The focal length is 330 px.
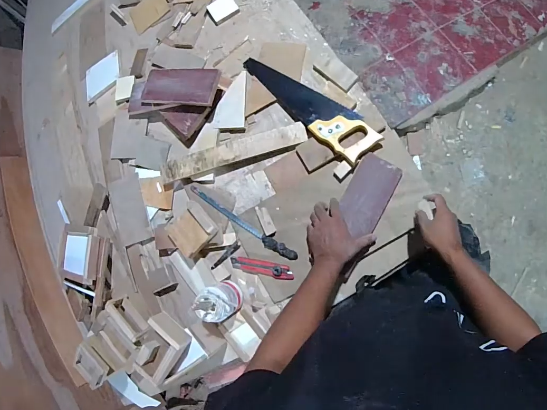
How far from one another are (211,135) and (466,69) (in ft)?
4.001

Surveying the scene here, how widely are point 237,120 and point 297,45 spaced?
261 mm

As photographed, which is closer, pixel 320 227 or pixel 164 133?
pixel 320 227

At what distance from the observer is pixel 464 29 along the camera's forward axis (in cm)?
122.3

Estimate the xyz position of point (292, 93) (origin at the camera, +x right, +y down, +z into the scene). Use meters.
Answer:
(0.042, -0.278, 0.781)

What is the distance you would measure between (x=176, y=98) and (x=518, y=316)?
88.2cm

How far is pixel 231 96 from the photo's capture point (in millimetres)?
804

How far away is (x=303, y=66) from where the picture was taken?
0.788 m

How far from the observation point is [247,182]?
798 mm

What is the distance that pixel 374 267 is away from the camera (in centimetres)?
71.3

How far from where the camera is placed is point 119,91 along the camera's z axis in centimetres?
88.0

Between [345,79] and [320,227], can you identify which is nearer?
[320,227]

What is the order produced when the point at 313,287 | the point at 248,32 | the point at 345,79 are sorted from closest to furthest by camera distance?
1. the point at 313,287
2. the point at 345,79
3. the point at 248,32

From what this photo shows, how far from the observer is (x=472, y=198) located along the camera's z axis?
1.307 meters

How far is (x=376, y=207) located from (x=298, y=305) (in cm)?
30.1

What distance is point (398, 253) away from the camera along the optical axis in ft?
2.325

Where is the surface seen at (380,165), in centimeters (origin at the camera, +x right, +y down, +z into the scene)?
(23.6, -8.6, 68.5)

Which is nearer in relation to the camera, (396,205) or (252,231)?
(396,205)

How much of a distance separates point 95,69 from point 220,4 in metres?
0.491

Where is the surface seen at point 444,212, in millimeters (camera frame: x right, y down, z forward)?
(329, 18, 570)

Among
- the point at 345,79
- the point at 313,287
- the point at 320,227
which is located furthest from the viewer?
the point at 345,79

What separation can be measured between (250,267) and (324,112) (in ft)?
1.344

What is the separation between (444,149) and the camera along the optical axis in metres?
1.337
